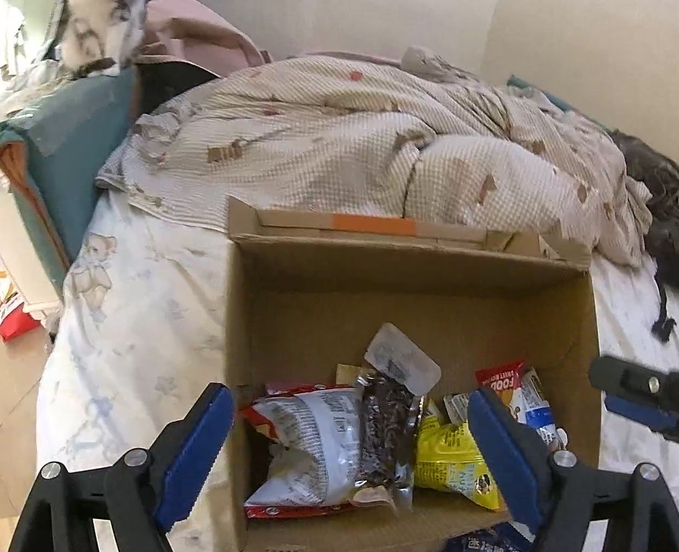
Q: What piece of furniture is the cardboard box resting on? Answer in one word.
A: Bed
Q: Tell me the distance between the camera and the point at (358, 224). No need to be exact. Say it as you would aloud.
A: thirty-eight centimetres
Q: If I'm looking through this camera, how far away is the point at (168, 85)? No need to be exact. Say it as you would aloud.
A: sixty-four centimetres
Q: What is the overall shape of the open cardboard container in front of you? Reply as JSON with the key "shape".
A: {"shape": "rectangular"}
Q: What's the range from the camera to the orange tape strip located at (374, 224)? No need to be exact. Say it as you would aloud.
A: thirty-eight centimetres
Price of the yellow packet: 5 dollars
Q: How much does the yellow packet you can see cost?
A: 5 dollars
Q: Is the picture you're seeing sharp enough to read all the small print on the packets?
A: No, the image is too soft for the small print to be read.
